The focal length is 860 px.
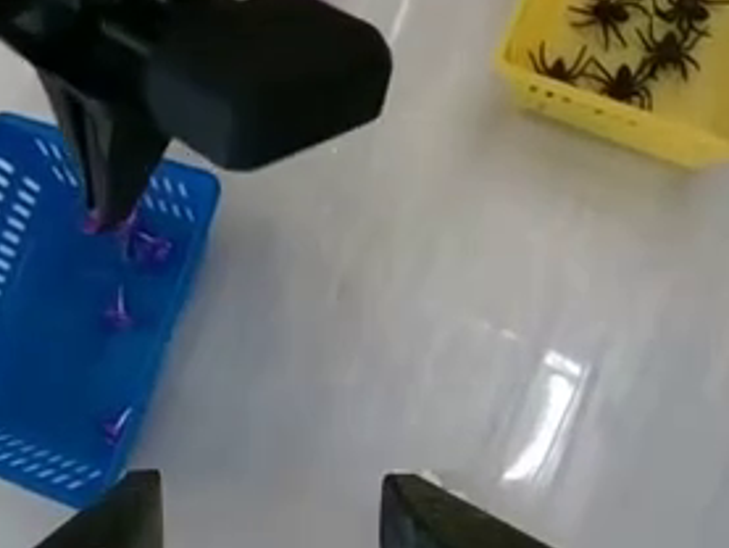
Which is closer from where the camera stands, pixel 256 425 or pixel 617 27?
pixel 256 425

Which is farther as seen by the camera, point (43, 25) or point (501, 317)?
point (501, 317)

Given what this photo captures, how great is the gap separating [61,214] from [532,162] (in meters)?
0.226

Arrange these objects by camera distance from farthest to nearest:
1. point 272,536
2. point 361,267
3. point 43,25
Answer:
1. point 361,267
2. point 272,536
3. point 43,25

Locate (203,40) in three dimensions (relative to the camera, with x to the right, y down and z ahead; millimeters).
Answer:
(-40, -57, 213)

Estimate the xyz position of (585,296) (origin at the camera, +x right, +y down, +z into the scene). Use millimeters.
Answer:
(96, 11, 409)

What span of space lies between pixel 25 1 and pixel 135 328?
21.4cm

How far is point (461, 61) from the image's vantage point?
1.419ft

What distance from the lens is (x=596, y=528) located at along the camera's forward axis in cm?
38.8

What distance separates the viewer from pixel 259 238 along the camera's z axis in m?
0.415

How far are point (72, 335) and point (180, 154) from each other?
10.5 centimetres

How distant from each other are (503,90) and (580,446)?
168 mm

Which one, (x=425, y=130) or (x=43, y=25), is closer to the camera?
(x=43, y=25)

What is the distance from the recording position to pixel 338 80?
224mm

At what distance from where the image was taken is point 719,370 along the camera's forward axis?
1.321 ft

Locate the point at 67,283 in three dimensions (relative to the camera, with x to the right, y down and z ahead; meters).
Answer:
(-0.147, 0.004, 0.405)

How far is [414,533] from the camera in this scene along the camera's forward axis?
0.092 m

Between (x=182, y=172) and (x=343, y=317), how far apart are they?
10.2cm

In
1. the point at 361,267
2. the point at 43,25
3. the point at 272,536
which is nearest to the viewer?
the point at 43,25

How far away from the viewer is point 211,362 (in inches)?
15.83

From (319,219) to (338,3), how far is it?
0.109m

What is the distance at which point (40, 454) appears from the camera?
1.222ft

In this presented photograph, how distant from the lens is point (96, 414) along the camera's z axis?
392mm
